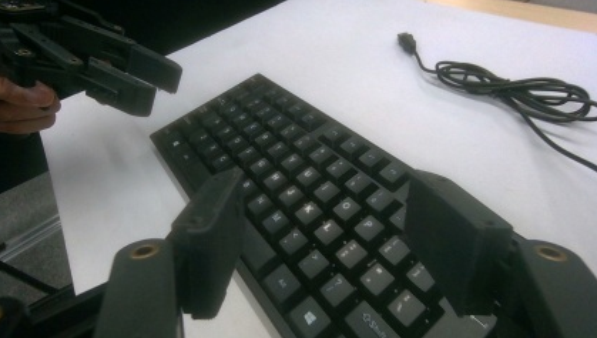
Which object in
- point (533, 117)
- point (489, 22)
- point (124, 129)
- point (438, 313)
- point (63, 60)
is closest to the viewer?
point (438, 313)

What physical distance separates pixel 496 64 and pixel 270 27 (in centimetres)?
29.9

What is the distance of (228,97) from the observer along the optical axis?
305 mm

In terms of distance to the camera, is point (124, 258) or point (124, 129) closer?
point (124, 258)

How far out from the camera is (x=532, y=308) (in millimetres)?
55

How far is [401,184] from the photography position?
0.654 feet

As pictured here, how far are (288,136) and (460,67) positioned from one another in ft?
0.60

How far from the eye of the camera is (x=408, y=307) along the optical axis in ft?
0.48

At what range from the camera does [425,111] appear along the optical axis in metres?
0.27

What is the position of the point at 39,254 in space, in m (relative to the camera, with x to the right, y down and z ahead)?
(-0.861, 0.284, 1.017)

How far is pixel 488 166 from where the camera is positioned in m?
0.22

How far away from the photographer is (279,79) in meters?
0.35

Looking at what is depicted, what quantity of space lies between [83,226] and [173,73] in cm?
14.2

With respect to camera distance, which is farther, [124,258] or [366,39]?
[366,39]

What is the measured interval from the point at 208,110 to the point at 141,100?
90 millimetres

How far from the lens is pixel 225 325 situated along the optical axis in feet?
0.58

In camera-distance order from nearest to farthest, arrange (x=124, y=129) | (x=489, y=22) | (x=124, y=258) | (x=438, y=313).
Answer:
(x=124, y=258)
(x=438, y=313)
(x=124, y=129)
(x=489, y=22)

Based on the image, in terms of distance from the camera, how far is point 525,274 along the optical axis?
0.06m

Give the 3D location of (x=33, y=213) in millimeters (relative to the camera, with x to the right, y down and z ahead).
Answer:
(-997, 166, 1153)

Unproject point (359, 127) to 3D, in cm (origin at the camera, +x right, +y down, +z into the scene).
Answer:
(5.4, -3.6, 27.3)

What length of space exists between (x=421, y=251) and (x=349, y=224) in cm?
9.5

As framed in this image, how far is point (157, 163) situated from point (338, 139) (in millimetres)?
168

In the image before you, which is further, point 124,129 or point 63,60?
point 124,129
